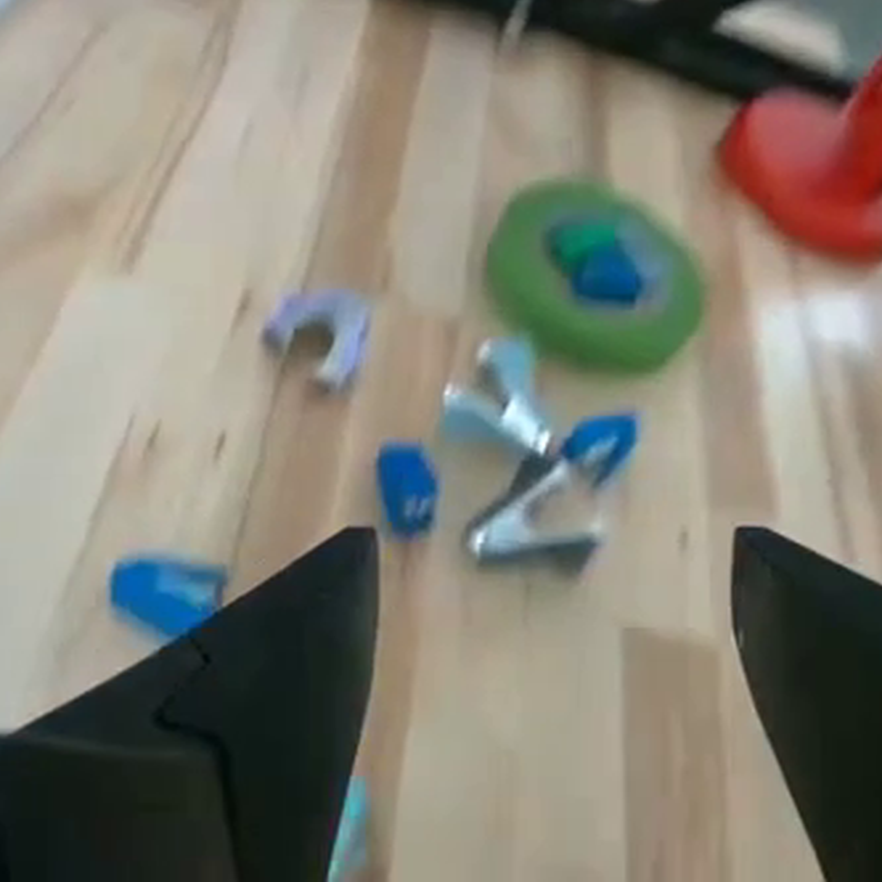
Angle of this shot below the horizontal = 54 degrees
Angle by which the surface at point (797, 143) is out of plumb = 88 degrees
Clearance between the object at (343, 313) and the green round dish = 7.1 cm
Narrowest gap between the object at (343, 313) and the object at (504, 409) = 4.1 cm
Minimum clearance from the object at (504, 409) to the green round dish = 1.0 cm
